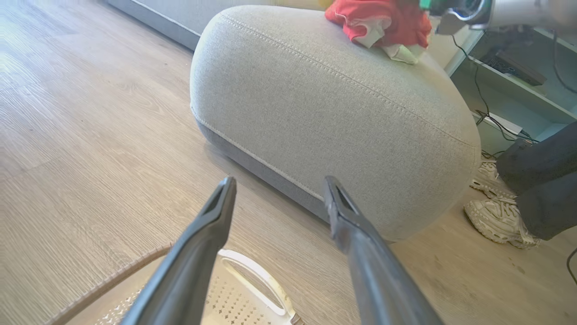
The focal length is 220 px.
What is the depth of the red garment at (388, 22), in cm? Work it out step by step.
Real size ≈ 17.3 cm
Endpoints: (331, 21), (430, 24)
Size in the image = √((430 − 331)² + (24 − 21)²) = 99 px
Distance = focal length × real size / size in the image = 220 × 17.3 / 99 = 38.4 cm
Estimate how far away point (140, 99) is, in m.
0.656
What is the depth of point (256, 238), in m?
0.465
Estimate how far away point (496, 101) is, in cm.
128.3
